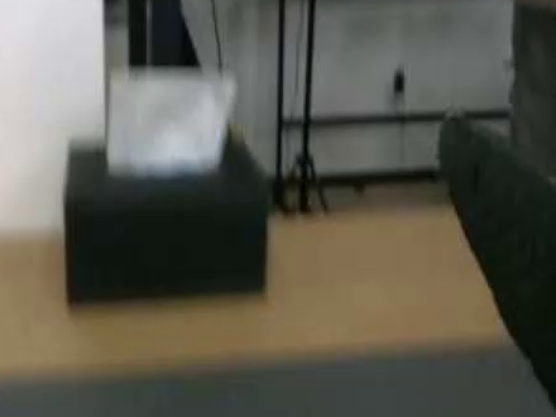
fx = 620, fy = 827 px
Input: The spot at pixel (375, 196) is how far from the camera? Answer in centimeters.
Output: 307.9 cm
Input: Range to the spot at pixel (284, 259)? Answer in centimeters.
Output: 70.9 cm
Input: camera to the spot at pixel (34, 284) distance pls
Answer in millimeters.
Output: 614 mm
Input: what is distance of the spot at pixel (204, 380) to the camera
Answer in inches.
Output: 20.9 in
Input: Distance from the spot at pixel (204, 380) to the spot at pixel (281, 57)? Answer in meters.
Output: 2.312 m
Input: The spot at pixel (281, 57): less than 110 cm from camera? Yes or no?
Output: No
